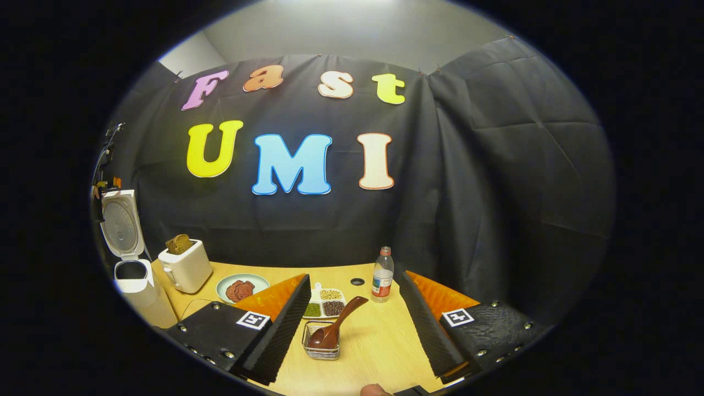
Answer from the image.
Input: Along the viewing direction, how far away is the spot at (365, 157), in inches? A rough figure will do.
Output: Approx. 31 in
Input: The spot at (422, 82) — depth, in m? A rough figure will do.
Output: Approx. 0.86 m
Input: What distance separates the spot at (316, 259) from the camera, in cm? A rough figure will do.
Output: Approx. 75 cm
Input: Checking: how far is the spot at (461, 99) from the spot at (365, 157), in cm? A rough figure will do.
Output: Approx. 67 cm
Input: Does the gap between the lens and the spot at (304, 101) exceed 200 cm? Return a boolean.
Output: False
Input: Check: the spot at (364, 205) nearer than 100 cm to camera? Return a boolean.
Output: True
